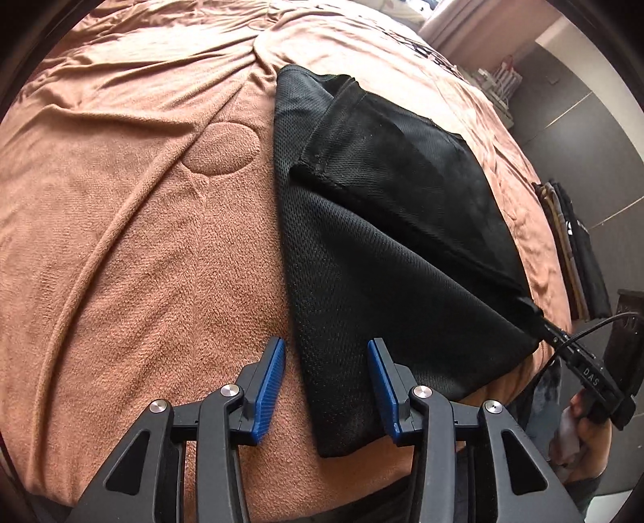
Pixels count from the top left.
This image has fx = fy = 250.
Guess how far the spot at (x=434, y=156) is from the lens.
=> 20.0 centimetres
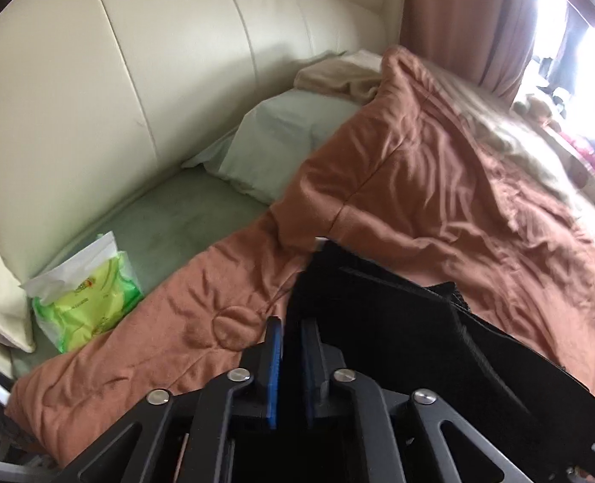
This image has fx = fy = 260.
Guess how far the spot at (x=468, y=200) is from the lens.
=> 37.2 centimetres
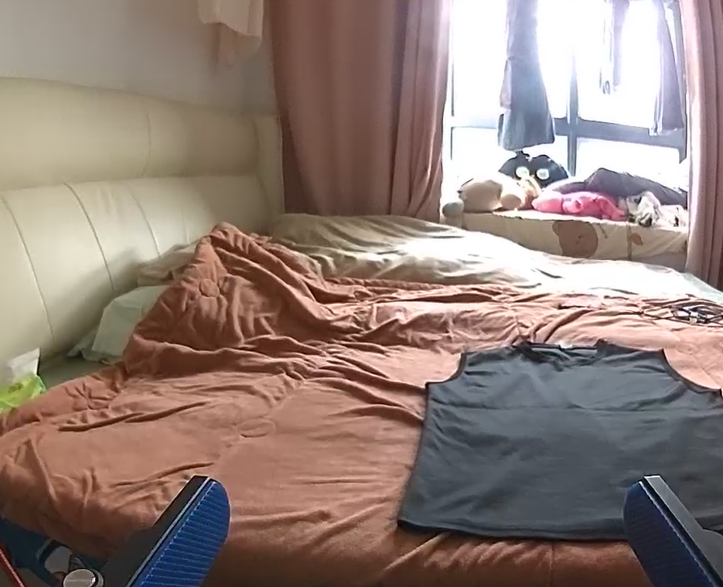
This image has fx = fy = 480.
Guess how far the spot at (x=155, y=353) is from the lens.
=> 83.3 centimetres
